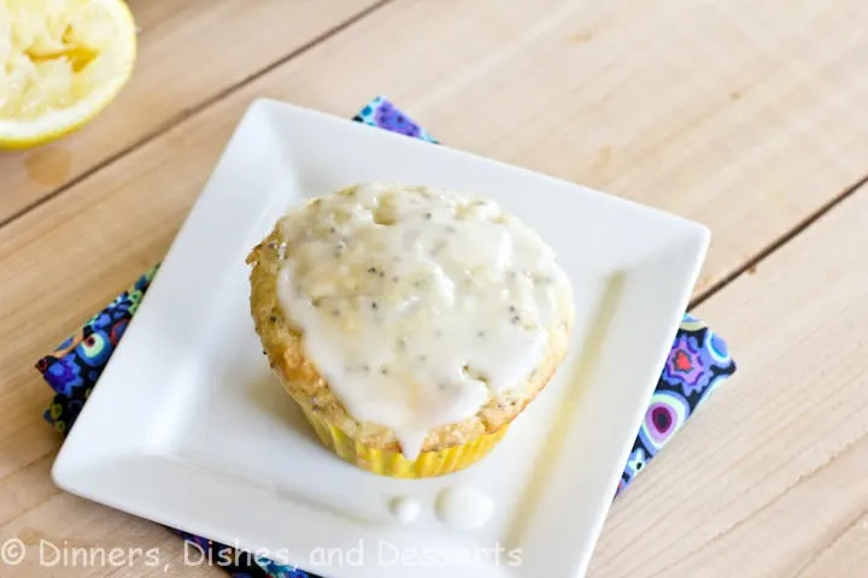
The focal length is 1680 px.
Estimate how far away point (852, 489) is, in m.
0.418
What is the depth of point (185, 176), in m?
0.475
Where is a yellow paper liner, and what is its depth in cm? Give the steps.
Position in the image: (396, 458)
Endpoints: (323, 443), (487, 453)
Apparent span = sqrt((487 - 323)^2 + (453 - 443)^2) = 164 px
Physical span ≈ 4.0 cm
Distance from the camera = focal length * physical span / apparent span = 1680 * 4.0 / 164 = 41.0 cm
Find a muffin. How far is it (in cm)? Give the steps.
Position in the image: (409, 323)
Endpoints: (252, 270), (553, 371)
Apparent span = sqrt((553 - 252)^2 + (371 - 270)^2) = 317 px
Physical span ≈ 7.5 cm
Distance from the camera = focal length * physical span / apparent span = 1680 * 7.5 / 317 = 39.7 cm
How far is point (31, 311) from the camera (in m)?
0.445
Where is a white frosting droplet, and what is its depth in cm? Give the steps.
Position in the image: (463, 508)
Endpoints: (437, 506), (492, 509)
Apparent span = sqrt((492 - 437)^2 + (509 - 506)^2) = 55 px
Physical span ≈ 1.3 cm
Distance from the camera = focal length * physical span / apparent span = 1680 * 1.3 / 55 = 39.7 cm
